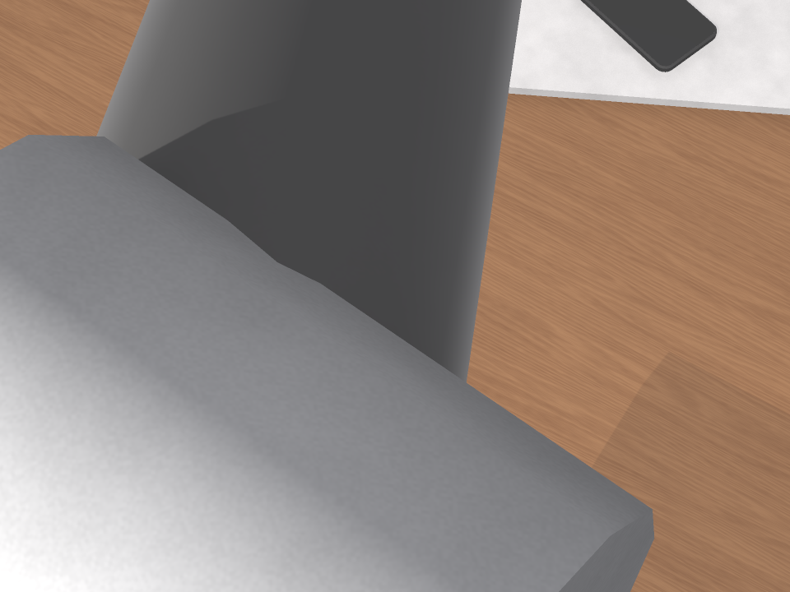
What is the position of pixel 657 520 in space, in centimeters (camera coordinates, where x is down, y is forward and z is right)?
(17.7, 153.9, 20.6)

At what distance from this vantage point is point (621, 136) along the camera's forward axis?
171.3 centimetres

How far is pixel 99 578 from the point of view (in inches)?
8.72

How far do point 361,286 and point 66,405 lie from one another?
0.173 ft

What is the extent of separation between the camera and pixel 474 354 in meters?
1.61

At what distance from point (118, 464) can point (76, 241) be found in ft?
0.11

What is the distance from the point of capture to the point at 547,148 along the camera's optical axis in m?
1.71

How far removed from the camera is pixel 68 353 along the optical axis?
23.2cm

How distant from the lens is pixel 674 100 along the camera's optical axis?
1722 mm

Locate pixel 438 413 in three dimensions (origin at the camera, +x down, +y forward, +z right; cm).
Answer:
(1.4, 23.9, 0.5)

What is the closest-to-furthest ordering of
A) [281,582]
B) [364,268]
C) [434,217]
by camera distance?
[281,582] → [364,268] → [434,217]

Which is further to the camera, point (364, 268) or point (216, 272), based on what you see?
point (364, 268)

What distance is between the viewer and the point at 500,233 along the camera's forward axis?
1665mm

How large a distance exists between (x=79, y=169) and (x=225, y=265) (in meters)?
0.02

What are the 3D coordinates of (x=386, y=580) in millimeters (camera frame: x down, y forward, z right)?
(32, 219, -1)

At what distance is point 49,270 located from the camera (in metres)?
0.24

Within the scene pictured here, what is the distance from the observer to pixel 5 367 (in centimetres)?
23.1

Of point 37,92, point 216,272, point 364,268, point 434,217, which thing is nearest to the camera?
point 216,272

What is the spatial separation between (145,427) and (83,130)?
1515 millimetres

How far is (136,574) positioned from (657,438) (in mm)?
1376

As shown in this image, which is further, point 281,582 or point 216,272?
point 216,272

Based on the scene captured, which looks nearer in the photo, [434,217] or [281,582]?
[281,582]

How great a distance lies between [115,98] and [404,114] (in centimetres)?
5.0
